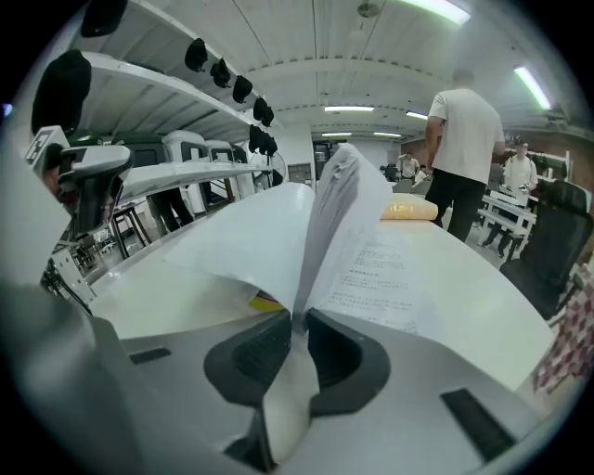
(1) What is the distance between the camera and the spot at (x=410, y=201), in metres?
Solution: About 0.320 metres.
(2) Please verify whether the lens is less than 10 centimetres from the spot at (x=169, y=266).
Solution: no
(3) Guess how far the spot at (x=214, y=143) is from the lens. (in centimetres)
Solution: Estimated at 82.8 centimetres.
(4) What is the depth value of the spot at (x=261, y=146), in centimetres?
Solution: It's about 113.4 centimetres away.
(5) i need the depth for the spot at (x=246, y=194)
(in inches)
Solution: 76.3 inches from the camera.
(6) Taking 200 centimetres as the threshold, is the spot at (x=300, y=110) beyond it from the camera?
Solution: yes
